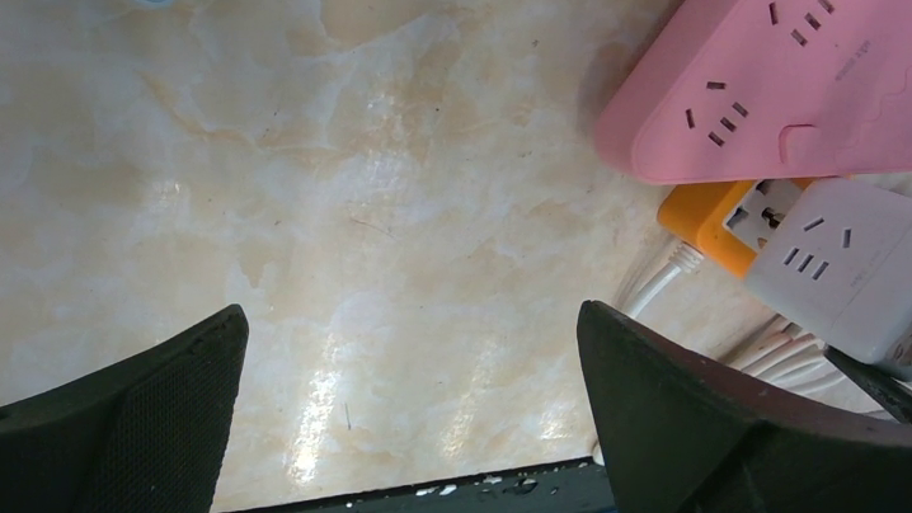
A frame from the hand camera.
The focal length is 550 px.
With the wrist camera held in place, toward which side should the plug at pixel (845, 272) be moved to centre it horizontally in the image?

left

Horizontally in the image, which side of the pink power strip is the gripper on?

left

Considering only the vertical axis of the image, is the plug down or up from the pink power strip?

down

